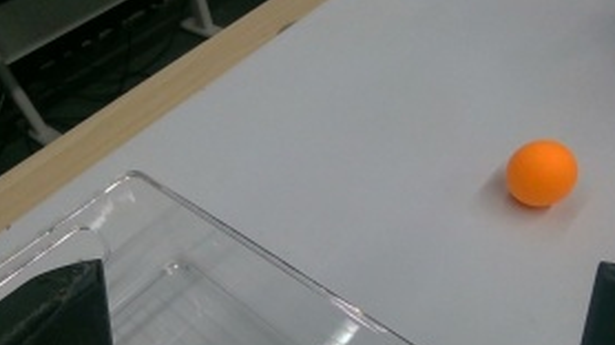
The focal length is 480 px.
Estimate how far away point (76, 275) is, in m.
0.079
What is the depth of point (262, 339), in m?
0.275
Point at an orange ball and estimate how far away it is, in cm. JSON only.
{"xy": [543, 162], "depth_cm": 28.1}
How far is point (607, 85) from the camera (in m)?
0.373
